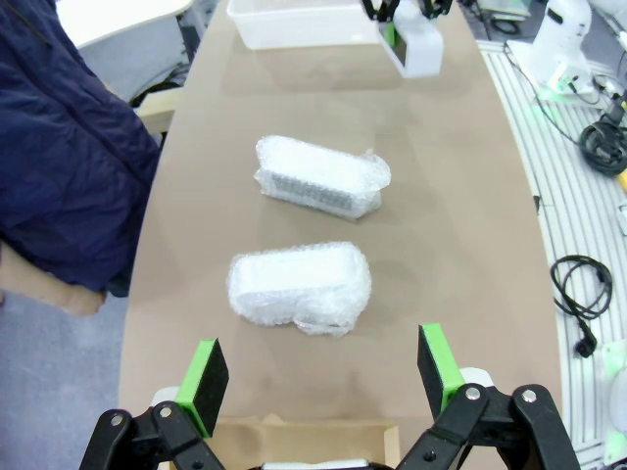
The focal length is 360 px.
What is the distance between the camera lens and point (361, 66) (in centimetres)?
60.1

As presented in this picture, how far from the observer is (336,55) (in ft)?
2.027

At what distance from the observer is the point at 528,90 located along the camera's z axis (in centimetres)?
73.5

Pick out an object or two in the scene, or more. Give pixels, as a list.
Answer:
- clear plastic tub [285, 29]

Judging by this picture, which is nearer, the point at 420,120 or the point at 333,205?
the point at 333,205

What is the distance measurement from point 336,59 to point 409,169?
0.916ft

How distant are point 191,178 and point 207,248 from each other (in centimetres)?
12.7

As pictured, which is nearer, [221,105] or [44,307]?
[221,105]

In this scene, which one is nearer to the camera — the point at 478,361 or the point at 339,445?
the point at 339,445

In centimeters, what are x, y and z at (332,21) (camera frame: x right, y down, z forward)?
(3.0, -39.6, 55.6)

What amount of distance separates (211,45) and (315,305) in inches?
24.46

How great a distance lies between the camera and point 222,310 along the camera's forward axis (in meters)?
0.448

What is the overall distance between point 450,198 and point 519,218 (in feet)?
0.366

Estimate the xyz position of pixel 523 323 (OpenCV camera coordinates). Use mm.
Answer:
(273, 109, 406)

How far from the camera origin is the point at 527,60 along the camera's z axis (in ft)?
2.416

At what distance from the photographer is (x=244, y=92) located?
596 mm

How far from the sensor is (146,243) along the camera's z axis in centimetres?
49.6

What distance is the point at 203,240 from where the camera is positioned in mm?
489
